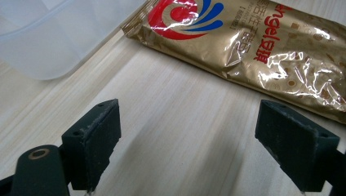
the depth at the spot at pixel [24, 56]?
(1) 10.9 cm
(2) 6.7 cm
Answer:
1
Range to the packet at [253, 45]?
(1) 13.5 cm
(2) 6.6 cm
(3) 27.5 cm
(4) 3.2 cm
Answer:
1
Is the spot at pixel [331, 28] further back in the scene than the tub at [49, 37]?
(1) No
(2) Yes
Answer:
2
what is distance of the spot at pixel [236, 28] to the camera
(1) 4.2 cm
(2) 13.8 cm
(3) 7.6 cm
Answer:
2
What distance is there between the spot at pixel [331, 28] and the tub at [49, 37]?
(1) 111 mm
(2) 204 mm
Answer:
2
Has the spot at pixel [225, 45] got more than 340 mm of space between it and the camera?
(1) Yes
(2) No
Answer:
2
